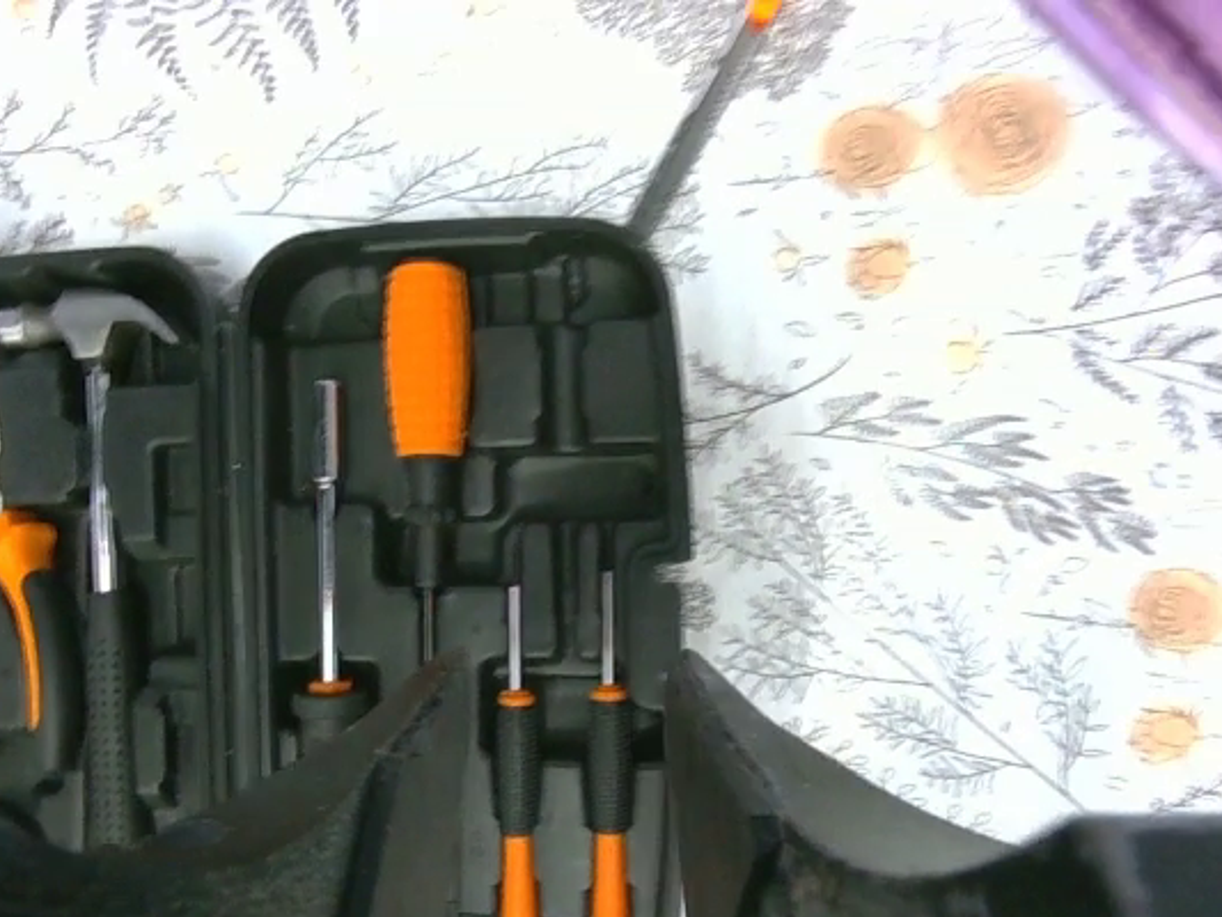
Looking from the camera, where would a wedge on the black handle near column 111, row 814 stop it from drifting sideways into the orange handle near column 427, row 310, right or left? -> Right.
If the orange handle near column 427, row 310 were shoved straight away from the black handle near column 111, row 814, which way would it slide in the camera's view, right or left? -> Right.
